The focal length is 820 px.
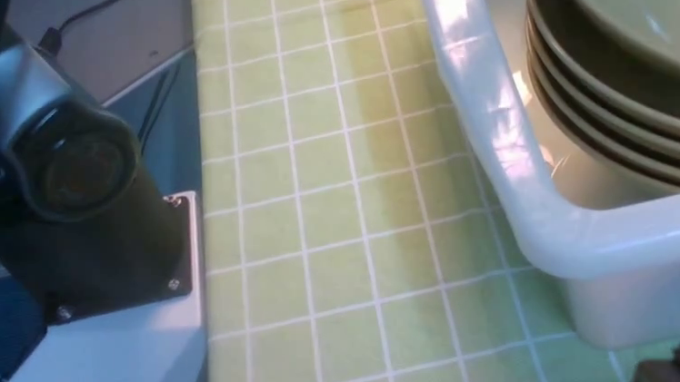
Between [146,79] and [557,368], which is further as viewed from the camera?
[146,79]

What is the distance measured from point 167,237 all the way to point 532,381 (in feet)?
0.731

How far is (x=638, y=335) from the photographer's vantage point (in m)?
0.385

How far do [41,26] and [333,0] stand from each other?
40.6cm

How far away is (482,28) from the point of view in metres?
0.376

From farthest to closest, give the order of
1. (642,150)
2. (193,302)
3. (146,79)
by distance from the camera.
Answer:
(146,79), (193,302), (642,150)

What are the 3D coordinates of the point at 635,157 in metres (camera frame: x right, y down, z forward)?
(0.131, -0.015, 0.359)

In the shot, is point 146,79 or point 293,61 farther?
point 146,79

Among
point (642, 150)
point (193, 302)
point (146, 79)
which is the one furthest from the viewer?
point (146, 79)

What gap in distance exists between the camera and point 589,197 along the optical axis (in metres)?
0.438

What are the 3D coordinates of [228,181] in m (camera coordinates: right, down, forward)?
(-0.070, -0.006, 0.519)

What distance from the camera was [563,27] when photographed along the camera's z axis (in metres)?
0.372

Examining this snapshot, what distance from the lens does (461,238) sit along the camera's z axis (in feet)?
1.491

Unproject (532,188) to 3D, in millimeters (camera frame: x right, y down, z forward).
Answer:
(74, -1, 315)

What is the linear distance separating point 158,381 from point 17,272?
10.1 centimetres

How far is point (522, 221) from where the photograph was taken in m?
0.309

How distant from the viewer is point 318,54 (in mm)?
568

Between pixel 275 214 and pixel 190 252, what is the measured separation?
0.184ft

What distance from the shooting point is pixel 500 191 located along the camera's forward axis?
32.6cm

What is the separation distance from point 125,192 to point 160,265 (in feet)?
0.199

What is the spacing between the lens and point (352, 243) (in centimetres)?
46.9

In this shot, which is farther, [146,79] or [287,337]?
[146,79]

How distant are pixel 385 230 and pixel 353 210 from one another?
0.083 ft
